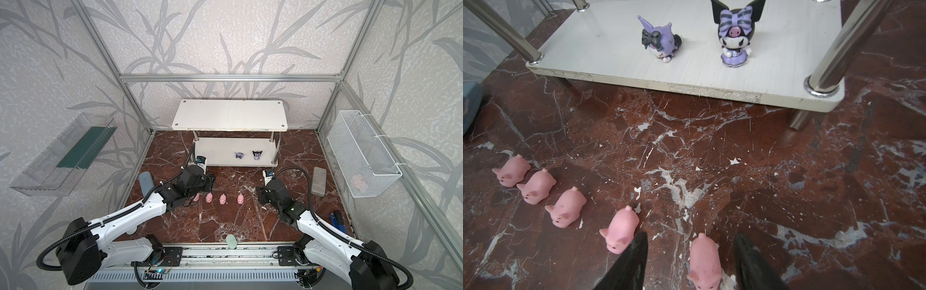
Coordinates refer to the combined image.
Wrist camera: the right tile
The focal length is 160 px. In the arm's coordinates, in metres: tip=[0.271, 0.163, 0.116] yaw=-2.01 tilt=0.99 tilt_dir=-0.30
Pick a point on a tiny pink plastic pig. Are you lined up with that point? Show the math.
Tiny pink plastic pig: at (704, 261)
Spot straight below the gripper: (703, 240)
Error right in the image ≈ 0.001 m
Error up in the image ≈ -0.016 m
Image right, in the arm's axes = (cos(yaw), sin(yaw)) = (cos(-2.01), sin(-2.01)) = (-0.425, -0.905)
Image up, in the arm's axes = (-sin(yaw), cos(yaw)) = (0.905, -0.425)
Move = error right × image right + error up × image up = 0.001 × (-0.425, -0.905) + (-0.016) × (0.905, -0.425) = (-0.015, 0.006) m
Target = tip + move = (0.271, 0.163) + (-0.015, 0.006) = (0.256, 0.169) m
Distance to move = √((-0.015)² + 0.006²) = 0.016 m
Lined up (within 0.02 m)? 0.016 < 0.02, so yes
